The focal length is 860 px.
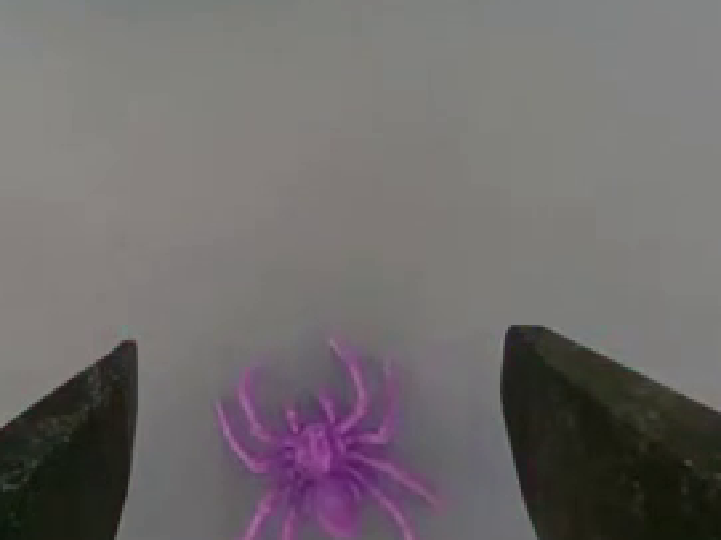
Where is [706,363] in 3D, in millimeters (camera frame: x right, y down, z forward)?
(49, 13, 135)

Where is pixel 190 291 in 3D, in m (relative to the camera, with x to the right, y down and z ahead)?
(-0.025, 0.003, 0.126)

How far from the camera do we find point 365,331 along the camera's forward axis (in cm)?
12.9

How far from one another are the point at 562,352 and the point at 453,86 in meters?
0.050

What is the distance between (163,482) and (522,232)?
6.4cm

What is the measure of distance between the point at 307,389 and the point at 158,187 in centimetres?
3.7

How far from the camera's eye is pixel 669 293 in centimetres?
13.5

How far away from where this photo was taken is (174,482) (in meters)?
0.123

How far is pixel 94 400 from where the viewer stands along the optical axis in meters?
0.080

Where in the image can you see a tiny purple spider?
(315, 474)

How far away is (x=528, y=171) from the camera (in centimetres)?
13.4

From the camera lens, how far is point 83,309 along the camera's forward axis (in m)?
0.123

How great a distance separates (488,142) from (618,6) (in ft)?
0.098

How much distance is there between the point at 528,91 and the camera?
5.31 inches

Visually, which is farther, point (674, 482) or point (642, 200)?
point (642, 200)

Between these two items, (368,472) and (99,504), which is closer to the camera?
(99,504)

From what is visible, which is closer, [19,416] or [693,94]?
[19,416]

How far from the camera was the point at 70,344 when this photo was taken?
0.123 metres
